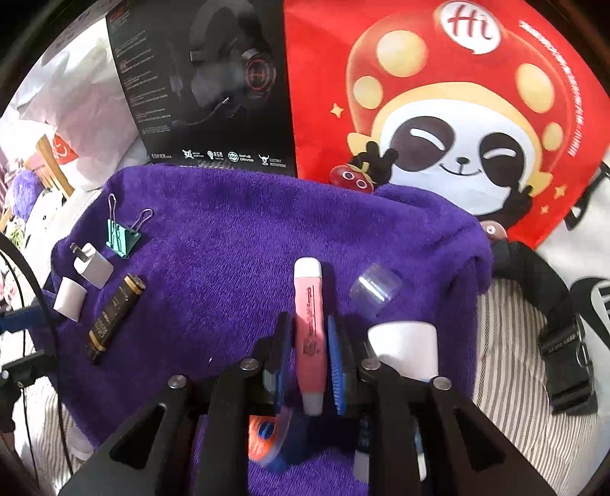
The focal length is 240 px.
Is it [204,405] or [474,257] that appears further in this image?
[474,257]

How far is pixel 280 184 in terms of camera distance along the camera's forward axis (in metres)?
0.147

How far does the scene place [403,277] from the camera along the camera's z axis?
0.139 meters

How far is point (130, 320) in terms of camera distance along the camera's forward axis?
128mm

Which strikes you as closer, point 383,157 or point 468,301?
point 468,301

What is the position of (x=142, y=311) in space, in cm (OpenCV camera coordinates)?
(-12.0, 3.8, 13.2)

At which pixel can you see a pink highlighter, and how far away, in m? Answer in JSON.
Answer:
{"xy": [309, 305], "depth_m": 0.122}

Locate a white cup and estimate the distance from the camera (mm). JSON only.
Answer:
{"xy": [404, 347], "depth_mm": 87}

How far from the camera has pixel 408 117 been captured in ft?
0.346

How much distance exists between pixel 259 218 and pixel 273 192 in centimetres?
2.3

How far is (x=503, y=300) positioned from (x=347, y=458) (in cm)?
15.6

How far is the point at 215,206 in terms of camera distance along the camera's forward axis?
0.171 m

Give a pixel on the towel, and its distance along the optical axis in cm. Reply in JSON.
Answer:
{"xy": [229, 229], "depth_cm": 16.5}

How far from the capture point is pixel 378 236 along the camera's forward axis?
0.463ft

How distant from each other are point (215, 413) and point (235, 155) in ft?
0.683

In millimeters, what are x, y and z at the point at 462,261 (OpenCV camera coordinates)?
(86, 1, 112)

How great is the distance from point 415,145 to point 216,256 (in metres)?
0.148

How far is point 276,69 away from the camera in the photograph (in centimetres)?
12.0

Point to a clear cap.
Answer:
[376, 288]

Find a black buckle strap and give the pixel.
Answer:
(564, 343)

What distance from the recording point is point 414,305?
5.14 inches

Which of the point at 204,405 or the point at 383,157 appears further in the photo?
the point at 383,157
